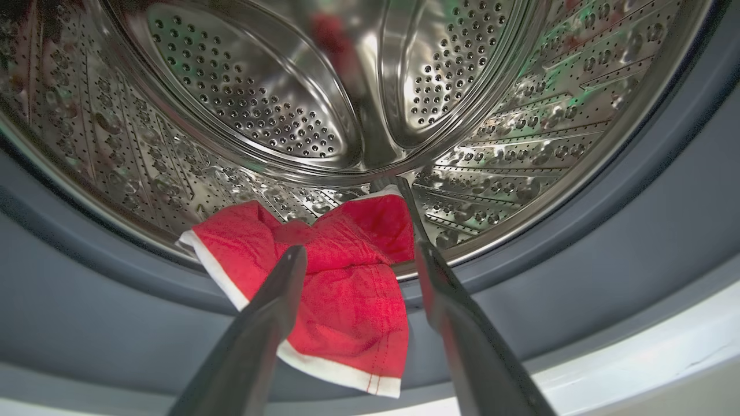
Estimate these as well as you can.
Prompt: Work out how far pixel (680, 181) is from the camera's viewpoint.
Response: Somewhere near 12.0 centimetres.

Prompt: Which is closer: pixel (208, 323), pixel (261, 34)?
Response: Pixel (208, 323) is in front.

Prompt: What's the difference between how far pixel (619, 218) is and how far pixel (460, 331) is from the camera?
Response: The gap is 8.1 centimetres.

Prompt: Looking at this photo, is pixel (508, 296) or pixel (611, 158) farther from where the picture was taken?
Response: Pixel (508, 296) is deeper.

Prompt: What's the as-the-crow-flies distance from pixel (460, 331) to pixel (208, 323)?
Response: Approximately 16.0 centimetres.

